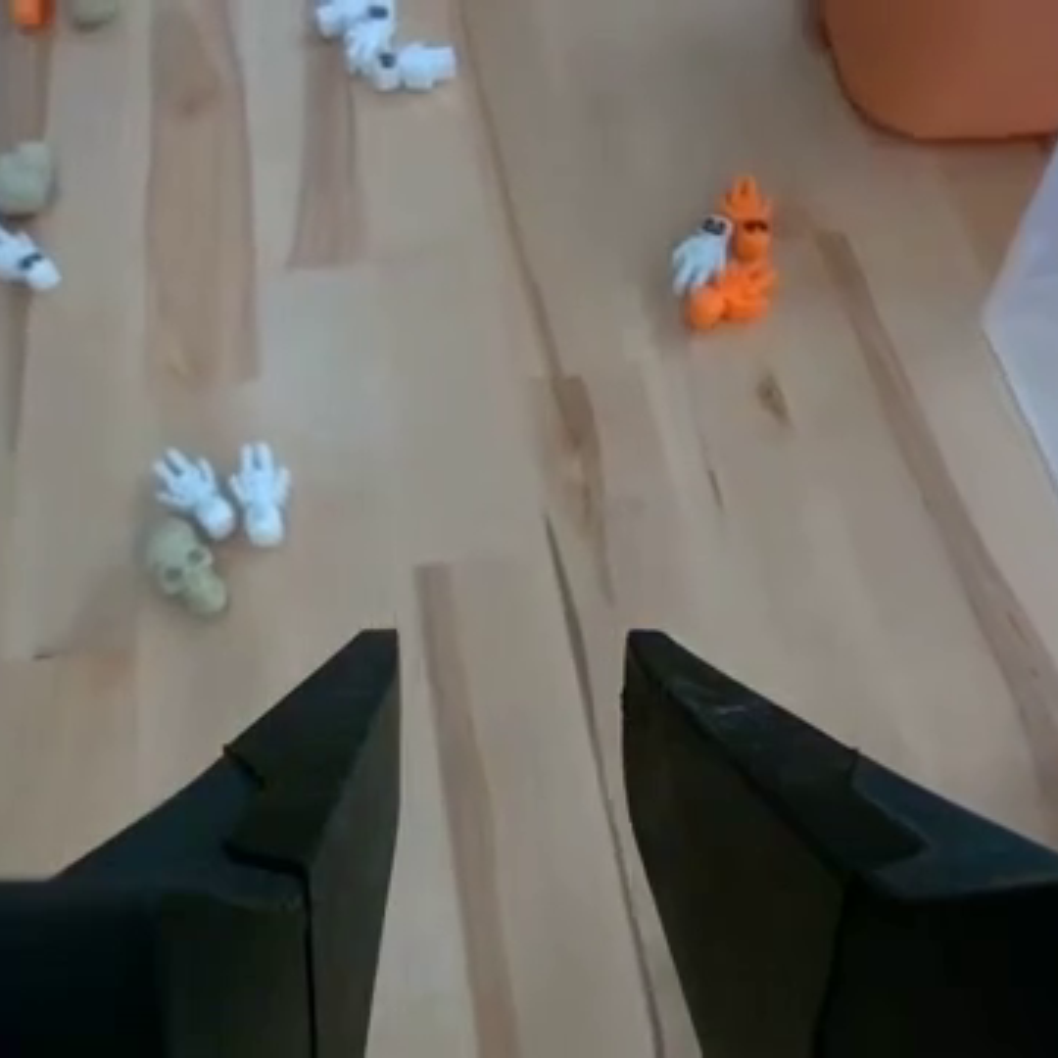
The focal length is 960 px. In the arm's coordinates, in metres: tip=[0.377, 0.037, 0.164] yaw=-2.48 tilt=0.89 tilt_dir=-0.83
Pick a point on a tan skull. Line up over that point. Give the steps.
Tan skull: at (189, 562)
Where the gripper would land: (540, 908)
Error right in the picture ~ -0.102 m
Error up in the picture ~ 0.096 m
Picture right, in the arm's axes = (cos(yaw), sin(yaw)) = (cos(-2.48), sin(-2.48)) = (-0.789, -0.614)
Picture up, in the arm's axes = (-sin(yaw), cos(yaw)) = (0.614, -0.789)
Move = error right * picture right + error up * picture up = -0.102 * (-0.789, -0.614) + 0.096 * (0.614, -0.789) = (0.139, -0.013) m
Target = tip + move = (0.377, 0.037) + (0.139, -0.013) = (0.516, 0.024) m
Distance to move = sqrt(0.139**2 + (-0.013)**2) = 0.140 m
Lined up before the move (within 0.02 m)? 0.140 >= 0.02, so no
